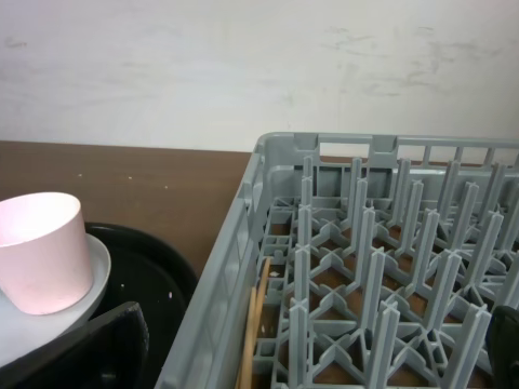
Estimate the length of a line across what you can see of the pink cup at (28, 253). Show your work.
Physical size ≈ 10.0 cm
Opposite edges: (19, 197), (39, 313)
Apparent size = √((39 - 19)² + (313 - 197)²) = 118 px
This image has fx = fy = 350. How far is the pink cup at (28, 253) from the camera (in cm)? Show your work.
Depth = focal length × physical size / apparent size = 350 × 10.0 / 118 = 29.7 cm
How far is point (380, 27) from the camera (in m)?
0.525
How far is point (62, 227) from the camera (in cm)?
26.7
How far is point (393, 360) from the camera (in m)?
0.266
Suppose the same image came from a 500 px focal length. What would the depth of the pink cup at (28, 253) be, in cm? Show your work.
Depth = focal length × physical size / apparent size = 500 × 10.0 / 118 = 42.4 cm
